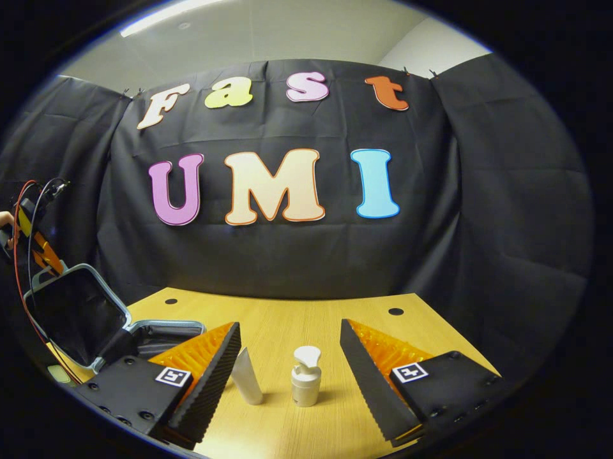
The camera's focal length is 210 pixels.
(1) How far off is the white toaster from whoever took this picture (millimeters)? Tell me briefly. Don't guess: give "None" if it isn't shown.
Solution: None
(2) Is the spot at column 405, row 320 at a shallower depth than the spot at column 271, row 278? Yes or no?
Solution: yes
